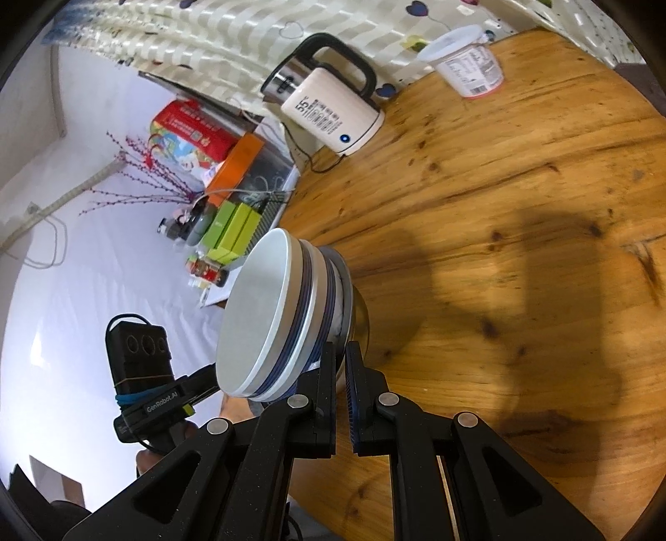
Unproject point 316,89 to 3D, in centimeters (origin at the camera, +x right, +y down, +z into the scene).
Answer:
(-2.9, -35.7, 37.4)

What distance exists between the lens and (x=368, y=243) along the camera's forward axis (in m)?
0.31

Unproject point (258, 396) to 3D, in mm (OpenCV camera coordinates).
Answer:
(-41, 63, 129)

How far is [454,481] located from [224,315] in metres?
0.19

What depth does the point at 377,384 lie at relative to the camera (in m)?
0.09

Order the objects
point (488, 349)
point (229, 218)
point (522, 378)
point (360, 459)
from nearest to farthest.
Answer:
point (522, 378) → point (488, 349) → point (360, 459) → point (229, 218)

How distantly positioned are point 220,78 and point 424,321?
761 millimetres

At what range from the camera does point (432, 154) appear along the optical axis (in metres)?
0.28

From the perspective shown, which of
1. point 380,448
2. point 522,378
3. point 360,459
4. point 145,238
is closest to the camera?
point 380,448

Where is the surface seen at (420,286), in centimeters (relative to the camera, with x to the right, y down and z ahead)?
(8.0, 0.4, 22.3)

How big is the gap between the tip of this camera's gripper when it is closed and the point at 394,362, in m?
0.10

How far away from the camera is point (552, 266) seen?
130 millimetres

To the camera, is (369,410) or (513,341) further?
(513,341)

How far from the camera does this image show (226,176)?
0.69 meters

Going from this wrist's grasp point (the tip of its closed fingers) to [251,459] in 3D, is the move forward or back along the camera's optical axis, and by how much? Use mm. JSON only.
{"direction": "back", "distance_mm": 79}

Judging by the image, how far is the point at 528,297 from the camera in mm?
140

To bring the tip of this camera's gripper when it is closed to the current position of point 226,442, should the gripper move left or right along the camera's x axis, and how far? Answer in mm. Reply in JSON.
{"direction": "left", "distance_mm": 31}

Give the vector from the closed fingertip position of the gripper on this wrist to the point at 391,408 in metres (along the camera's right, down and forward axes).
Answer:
(0.017, 0.002, -0.059)

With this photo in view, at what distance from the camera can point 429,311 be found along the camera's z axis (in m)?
0.20

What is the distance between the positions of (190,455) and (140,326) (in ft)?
0.77

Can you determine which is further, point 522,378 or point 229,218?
point 229,218

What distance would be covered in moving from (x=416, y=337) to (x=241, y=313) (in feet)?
0.47

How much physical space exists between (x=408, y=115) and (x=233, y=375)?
475 millimetres

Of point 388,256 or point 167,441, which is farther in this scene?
point 388,256

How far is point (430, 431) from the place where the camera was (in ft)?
0.21

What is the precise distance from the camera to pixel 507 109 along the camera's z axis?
0.20 m

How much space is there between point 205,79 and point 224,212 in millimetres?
413
